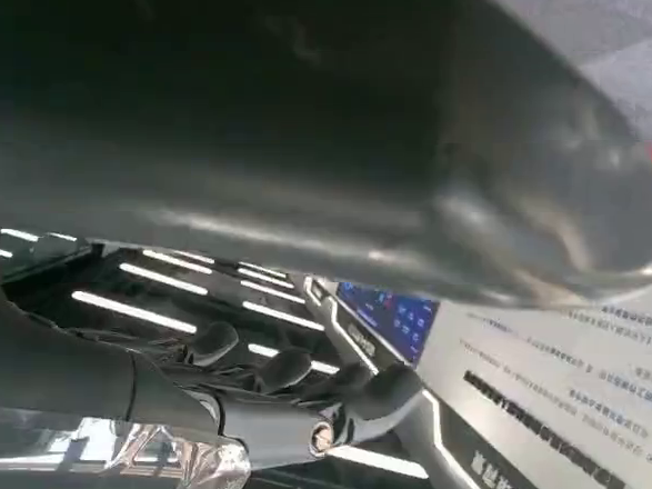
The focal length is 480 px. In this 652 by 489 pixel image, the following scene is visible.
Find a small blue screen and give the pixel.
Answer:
(387, 312)

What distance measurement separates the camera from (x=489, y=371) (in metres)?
3.76

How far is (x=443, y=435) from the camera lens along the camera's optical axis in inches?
154.88

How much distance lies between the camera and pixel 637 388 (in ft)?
8.99

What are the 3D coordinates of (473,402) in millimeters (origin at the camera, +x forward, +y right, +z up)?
(3789, 1134, -1227)

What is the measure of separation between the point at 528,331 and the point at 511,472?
96.8cm

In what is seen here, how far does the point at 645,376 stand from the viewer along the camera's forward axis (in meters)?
2.72

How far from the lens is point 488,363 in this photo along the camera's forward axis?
3.80 m

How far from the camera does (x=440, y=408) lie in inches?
160.87

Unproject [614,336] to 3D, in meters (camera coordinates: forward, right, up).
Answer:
(2.967, 1.708, -0.546)

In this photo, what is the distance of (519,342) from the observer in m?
3.62

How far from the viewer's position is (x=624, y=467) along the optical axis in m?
2.63
